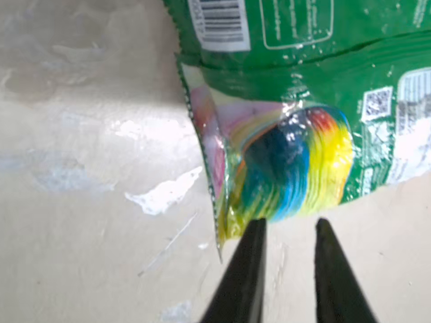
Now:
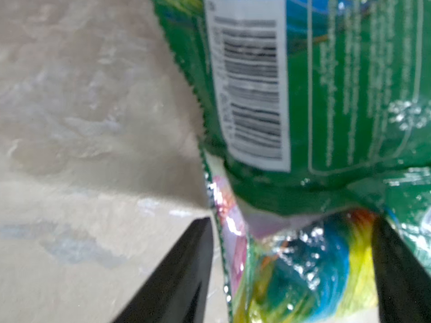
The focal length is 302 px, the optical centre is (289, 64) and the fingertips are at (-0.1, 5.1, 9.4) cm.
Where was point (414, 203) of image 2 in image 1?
[353, 92]
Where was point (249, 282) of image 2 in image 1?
[227, 191]
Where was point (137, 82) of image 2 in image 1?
[116, 11]
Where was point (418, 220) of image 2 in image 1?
[359, 112]
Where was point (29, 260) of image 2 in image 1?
[21, 193]
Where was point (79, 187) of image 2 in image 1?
[68, 114]
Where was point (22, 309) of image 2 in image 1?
[14, 247]
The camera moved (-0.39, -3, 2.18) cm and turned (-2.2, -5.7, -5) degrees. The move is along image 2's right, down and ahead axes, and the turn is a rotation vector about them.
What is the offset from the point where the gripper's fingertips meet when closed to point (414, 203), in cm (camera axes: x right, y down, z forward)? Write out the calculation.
Match in image 1: (353, 92)
Lens distortion: small
With the camera's turn undone = (353, 92) rotated by (2.2, 5.7, 5) degrees = (383, 88)
Disparity in y = 88 − 203 = -115 px
Pixels from centre = 88 − 64 = 24 px
Depth = (focal length × move down − pixels from centre × move ahead) ÷ disparity = (302 × (-3) − 24 × 2.18) ÷ (-115) = (-906 − 52.32) ÷ (-115) = -958.32 ÷ (-115) = 8.3 cm
Right of the camera ≈ 3.5 cm
Down from the camera ≈ 3.6 cm
From the fingertips = (right, down, depth) − fingertips = (3.5, 3.6, 8.3) − (-0.1, 5.1, 9.4) = (3.6, -1.5, -1.1) cm
Is that point where the fingertips would close? no
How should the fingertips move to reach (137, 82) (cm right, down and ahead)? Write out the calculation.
Match in image 1: (116, 11)
Lens distortion: small
With the camera's turn undone = (116, 11) rotated by (2.2, 5.7, 5) degrees = (158, -11)
Disparity in y = -11 − 82 = -93 px
Pixels from centre = -11 − 64 = -75 px
Depth = (focal length × move down − pixels from centre × move ahead) ÷ disparity = (302 × (-3) − (-75) × 2.18) ÷ (-93) = (-906 − (-163.5)) ÷ (-93) = -742.5 ÷ (-93) = 8.0 cm
Right of the camera = (x − centre x) × depth ÷ focal length = (137 − 289) × 8.0 ÷ 302 = -4.0 cm
Down from the camera = (y − centre y) × depth ÷ focal length = (82 − 64) × 8.0 ÷ 302 = 0.5 cm
From the fingertips = (right, down, depth) − fingertips = (-4.0, 0.5, 8.0) − (-0.1, 5.1, 9.4) = (-3.9, -4.6, -1.4) cm
Is that point where the fingertips would close? no
